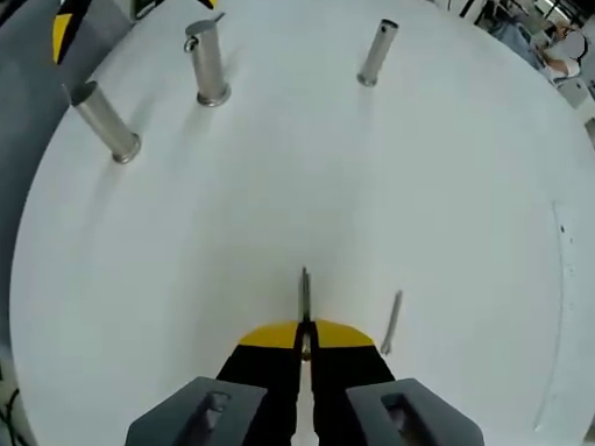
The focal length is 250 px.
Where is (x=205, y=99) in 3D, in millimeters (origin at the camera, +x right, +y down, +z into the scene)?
(-68, -90, 155)

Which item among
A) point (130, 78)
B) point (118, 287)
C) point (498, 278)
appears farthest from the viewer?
point (130, 78)

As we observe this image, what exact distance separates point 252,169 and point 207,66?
0.07 meters

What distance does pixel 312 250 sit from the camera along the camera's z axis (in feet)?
0.46

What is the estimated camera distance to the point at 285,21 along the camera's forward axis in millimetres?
204

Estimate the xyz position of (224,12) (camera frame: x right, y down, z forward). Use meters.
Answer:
(-0.089, -0.249, 0.203)

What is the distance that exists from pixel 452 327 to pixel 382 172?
0.12 metres

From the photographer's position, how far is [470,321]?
0.13 meters

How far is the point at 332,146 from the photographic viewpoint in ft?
0.52

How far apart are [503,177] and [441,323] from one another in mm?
157

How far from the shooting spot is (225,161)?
0.15 meters

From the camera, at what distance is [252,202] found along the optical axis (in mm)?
143

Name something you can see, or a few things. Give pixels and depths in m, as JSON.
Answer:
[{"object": "spare cotter pin", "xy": [391, 324], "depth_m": 0.131}, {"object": "white table", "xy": [299, 186], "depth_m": 0.149}]

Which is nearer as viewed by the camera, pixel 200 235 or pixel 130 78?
pixel 200 235

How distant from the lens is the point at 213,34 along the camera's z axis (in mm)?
107

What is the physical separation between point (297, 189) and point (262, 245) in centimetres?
4.0

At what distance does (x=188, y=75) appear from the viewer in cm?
16.9
